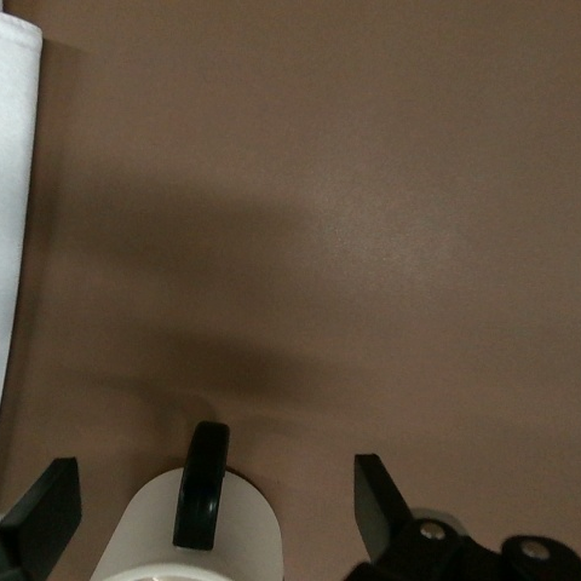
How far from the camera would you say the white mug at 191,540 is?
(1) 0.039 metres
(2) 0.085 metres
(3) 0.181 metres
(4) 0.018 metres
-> (3)
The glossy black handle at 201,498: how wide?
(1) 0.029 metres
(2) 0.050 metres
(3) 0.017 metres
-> (3)
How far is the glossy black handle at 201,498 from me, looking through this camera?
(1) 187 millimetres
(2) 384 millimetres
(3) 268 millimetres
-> (1)
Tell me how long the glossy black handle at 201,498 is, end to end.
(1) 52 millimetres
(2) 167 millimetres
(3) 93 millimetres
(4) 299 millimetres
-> (1)
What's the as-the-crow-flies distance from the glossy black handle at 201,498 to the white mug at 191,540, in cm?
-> 1.6 centimetres
